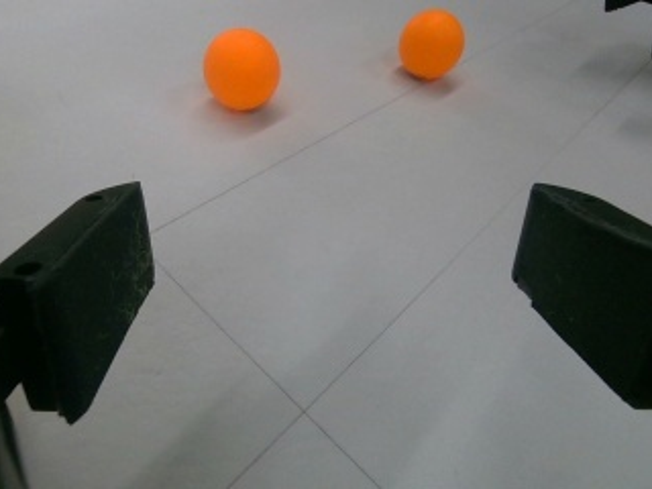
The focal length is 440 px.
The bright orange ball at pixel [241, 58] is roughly 0.038 meters across.
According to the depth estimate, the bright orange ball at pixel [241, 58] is 0.214 meters from the camera.
